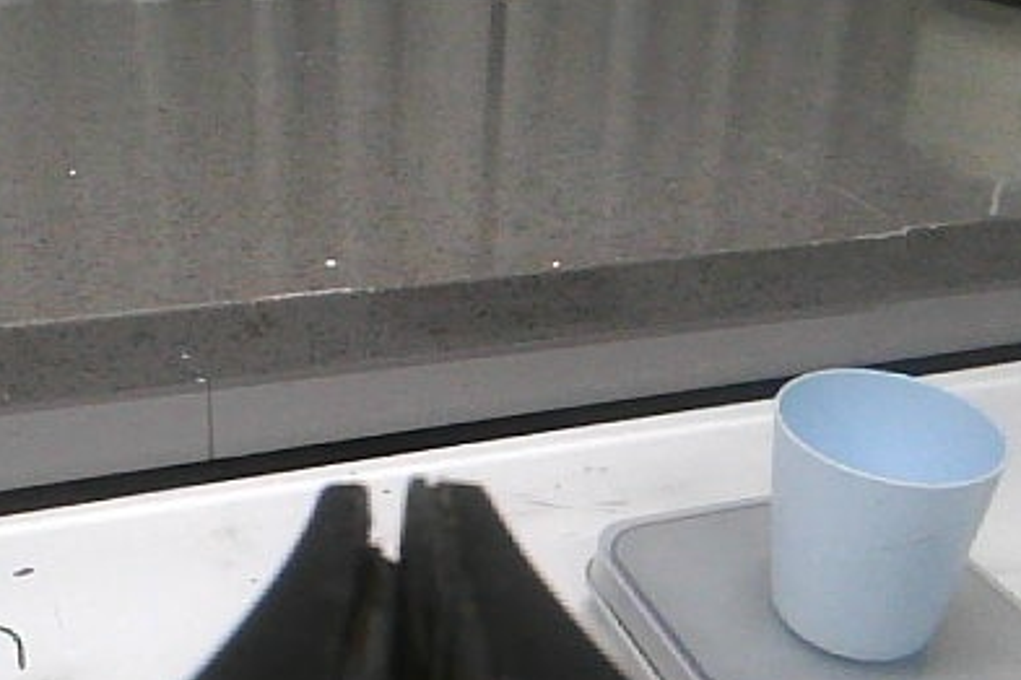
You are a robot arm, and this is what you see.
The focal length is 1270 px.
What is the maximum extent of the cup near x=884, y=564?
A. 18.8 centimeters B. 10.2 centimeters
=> B
